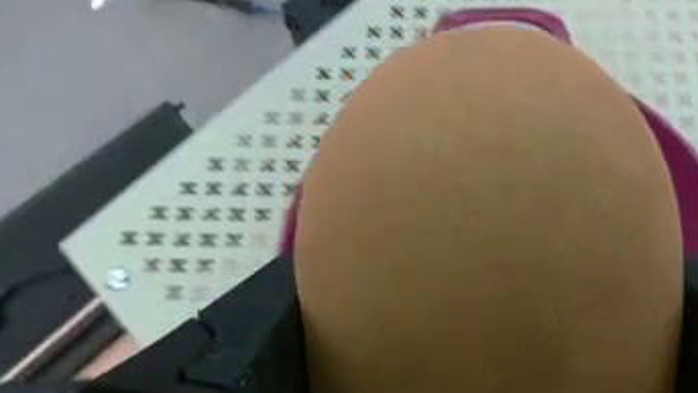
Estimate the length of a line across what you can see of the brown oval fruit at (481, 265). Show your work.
True size: about 4.7 cm
Opposite edges: (296, 265), (680, 265)
Size in pixels = 680 - 296 = 384 px
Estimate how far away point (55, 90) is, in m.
1.36
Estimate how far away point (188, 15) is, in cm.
142.9
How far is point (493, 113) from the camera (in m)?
0.08
